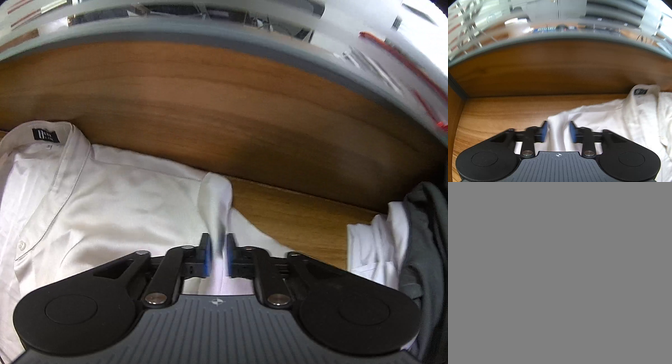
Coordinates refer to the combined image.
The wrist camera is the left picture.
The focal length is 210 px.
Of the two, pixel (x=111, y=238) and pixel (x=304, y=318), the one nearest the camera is pixel (x=304, y=318).
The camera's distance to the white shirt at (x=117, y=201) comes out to 17.5 centimeters.
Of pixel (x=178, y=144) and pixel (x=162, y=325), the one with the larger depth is pixel (x=178, y=144).
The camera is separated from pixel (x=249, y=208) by 18.1 centimeters.
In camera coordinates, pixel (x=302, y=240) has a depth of 17.0 centimeters.
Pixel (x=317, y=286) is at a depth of 6.0 centimeters.
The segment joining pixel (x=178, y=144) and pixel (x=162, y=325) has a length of 16.1 centimeters.
